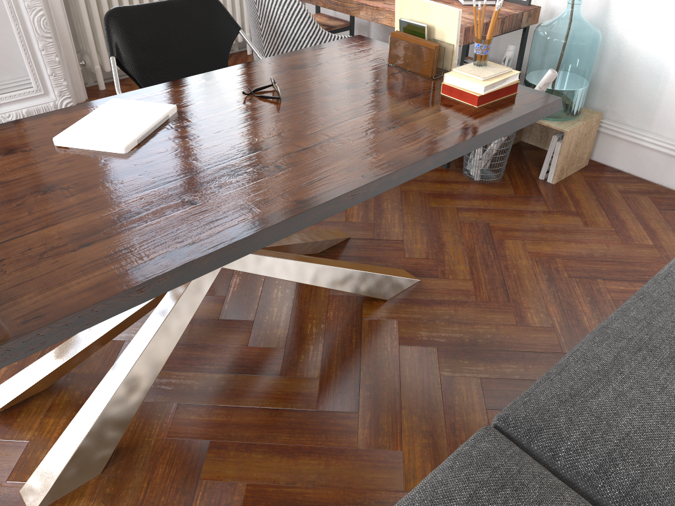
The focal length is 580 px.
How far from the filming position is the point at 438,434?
5.82 ft

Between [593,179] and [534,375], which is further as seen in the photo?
[593,179]

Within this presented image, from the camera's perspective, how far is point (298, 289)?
2.33m

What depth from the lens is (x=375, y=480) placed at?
1647 millimetres

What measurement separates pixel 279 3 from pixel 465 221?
1.39 meters

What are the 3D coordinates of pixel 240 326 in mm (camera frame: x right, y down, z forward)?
(-356, 224, 2154)

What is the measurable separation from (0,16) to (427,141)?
301 centimetres

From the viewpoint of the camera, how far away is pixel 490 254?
2533 millimetres

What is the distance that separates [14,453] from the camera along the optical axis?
5.61 ft

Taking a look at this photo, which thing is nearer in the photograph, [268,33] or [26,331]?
[26,331]

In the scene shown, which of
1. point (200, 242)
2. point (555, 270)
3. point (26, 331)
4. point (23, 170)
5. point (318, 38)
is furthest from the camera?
point (318, 38)

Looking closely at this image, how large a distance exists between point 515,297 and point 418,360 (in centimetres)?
54

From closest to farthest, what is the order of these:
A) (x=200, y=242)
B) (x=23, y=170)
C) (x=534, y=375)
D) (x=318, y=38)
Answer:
(x=200, y=242), (x=23, y=170), (x=534, y=375), (x=318, y=38)

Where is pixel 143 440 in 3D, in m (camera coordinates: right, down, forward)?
(-0.58, 0.52, 1.75)

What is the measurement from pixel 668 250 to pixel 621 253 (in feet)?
0.73

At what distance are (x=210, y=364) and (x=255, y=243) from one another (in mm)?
841

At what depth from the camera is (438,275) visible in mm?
2413

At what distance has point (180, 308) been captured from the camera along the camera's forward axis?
1815mm

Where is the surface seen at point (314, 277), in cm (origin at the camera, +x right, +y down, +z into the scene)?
(-8, 4, 210)

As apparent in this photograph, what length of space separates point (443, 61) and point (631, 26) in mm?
1350

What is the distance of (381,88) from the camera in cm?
203

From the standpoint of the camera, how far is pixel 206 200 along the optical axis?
141 cm

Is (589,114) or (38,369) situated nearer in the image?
(38,369)
